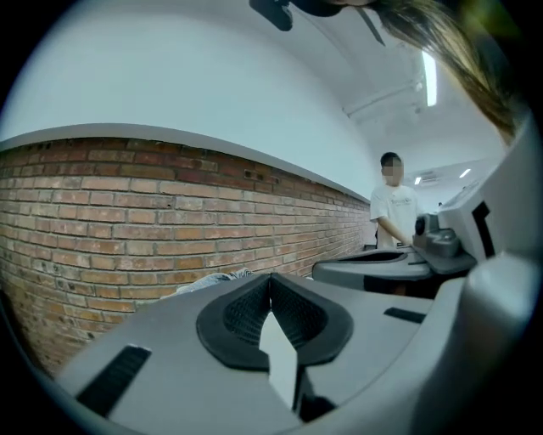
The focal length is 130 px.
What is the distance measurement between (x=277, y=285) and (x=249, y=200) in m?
0.548

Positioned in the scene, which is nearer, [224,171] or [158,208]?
[158,208]

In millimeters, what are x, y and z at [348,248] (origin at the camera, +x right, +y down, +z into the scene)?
(873, 379, 1266)

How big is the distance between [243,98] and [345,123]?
158.6 cm

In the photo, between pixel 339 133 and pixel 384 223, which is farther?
pixel 339 133

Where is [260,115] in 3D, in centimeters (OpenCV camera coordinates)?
(-4.1, -45.5, 50.4)

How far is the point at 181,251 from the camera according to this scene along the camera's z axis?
42.2 centimetres

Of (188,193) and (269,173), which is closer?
(188,193)

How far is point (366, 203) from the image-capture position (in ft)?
6.244

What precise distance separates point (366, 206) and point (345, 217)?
39.56 inches

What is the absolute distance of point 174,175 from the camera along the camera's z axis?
16.64 inches

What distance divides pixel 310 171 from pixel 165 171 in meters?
0.717

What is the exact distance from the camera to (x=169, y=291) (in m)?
0.372

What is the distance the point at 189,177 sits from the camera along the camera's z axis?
458mm

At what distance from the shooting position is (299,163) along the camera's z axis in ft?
2.122

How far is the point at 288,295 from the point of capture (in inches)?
3.13

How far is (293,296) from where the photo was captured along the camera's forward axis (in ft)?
0.245

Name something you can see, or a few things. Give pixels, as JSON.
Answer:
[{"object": "person", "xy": [392, 208]}, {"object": "clothes", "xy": [216, 279]}]
